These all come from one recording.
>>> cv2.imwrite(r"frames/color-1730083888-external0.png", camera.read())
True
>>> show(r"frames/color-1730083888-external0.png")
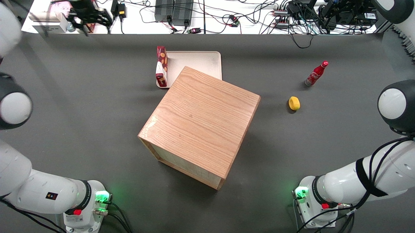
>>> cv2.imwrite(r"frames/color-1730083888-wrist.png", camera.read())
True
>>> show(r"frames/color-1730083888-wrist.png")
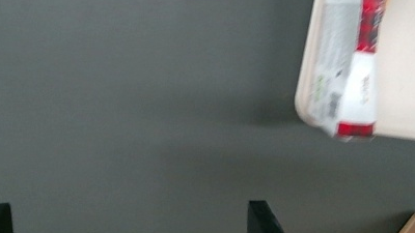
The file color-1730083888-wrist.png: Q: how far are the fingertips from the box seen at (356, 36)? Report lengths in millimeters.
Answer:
350
